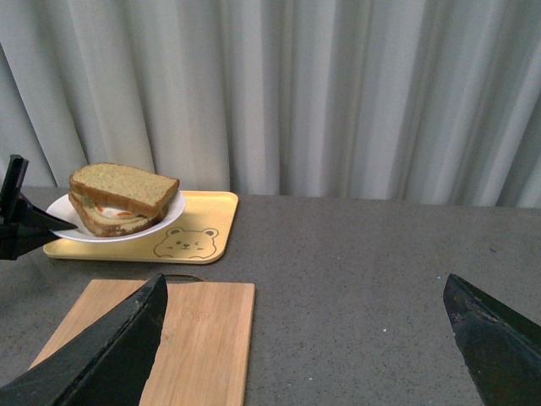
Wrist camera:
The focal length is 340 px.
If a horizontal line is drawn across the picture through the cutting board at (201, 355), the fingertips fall above it.
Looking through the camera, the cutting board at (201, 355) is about 14.8 inches away.
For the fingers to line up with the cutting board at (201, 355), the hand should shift 3.4 inches to the left.
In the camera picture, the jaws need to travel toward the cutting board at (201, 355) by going down.
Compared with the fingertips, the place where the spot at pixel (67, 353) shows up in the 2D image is lower.
